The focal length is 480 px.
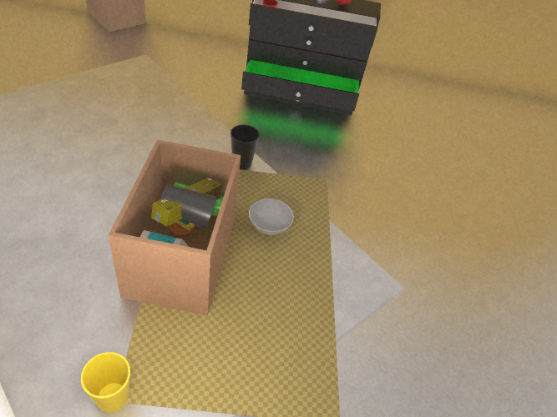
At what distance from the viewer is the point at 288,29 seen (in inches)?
94.27

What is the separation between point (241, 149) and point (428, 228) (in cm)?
124.8

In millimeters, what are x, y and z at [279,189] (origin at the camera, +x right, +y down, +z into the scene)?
(2, -54, 1365)

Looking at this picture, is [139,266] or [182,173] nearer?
[139,266]

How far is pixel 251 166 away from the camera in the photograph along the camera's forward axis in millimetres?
1419

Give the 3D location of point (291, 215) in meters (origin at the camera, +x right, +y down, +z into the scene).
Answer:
(0.032, 0.018, 1.257)

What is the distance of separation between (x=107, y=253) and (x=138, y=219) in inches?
6.29

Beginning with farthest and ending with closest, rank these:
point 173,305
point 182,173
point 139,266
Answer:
point 182,173 → point 173,305 → point 139,266

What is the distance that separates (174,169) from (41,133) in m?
0.529

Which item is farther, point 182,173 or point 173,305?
point 182,173

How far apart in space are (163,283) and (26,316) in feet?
1.000

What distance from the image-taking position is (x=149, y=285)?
1.009 m

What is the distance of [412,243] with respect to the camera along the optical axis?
7.150 ft

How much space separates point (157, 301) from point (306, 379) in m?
0.360

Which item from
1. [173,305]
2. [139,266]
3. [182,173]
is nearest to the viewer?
[139,266]

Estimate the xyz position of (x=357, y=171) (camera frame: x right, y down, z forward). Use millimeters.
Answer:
(405, -190, 2472)

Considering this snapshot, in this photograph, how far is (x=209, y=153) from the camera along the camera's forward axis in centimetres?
110.6

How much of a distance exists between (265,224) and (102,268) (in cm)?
42.2

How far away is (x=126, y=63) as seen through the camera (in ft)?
5.613

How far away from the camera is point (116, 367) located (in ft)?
2.933

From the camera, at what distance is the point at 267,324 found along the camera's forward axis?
3.502 ft

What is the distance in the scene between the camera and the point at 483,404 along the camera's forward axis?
1709 mm

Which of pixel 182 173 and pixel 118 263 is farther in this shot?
pixel 182 173
